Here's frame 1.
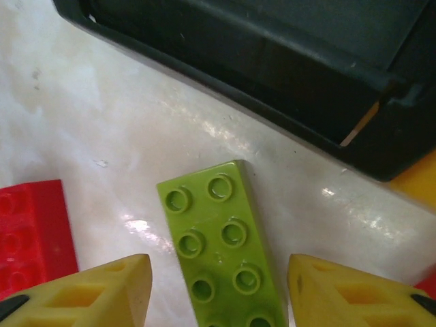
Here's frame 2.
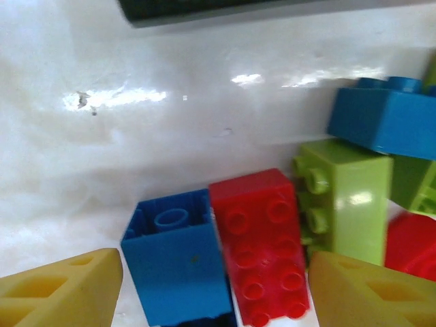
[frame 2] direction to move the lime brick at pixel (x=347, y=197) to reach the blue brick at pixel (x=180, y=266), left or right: left
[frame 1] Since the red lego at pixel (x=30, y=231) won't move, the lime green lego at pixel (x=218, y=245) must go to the left in the image to meet it.
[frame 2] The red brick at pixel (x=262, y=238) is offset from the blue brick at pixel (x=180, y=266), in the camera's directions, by 3.1 centimetres to the right, 0.6 centimetres up and 1.3 centimetres forward.
